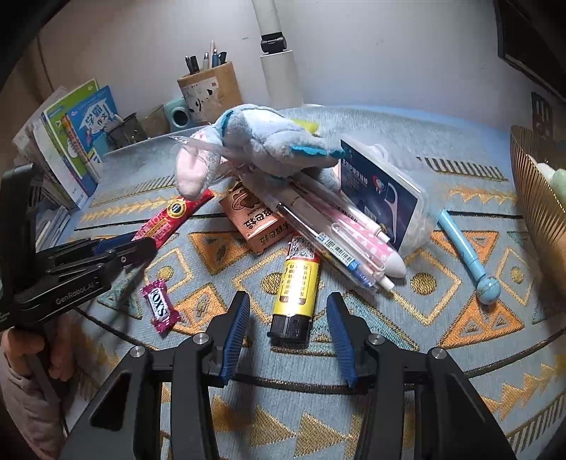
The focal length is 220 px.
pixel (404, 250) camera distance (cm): 12.5
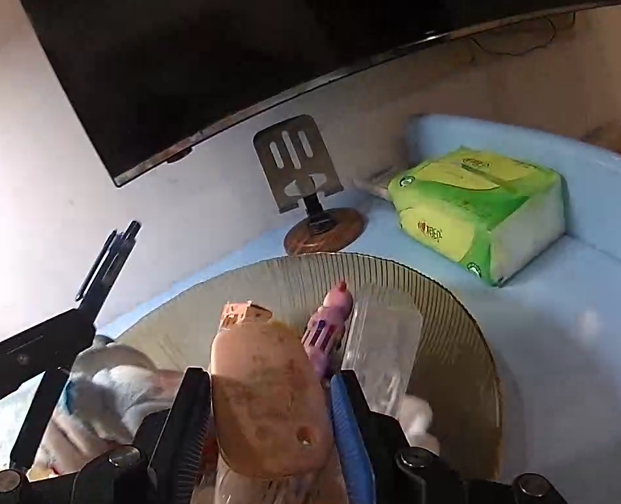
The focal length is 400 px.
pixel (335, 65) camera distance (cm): 33.8
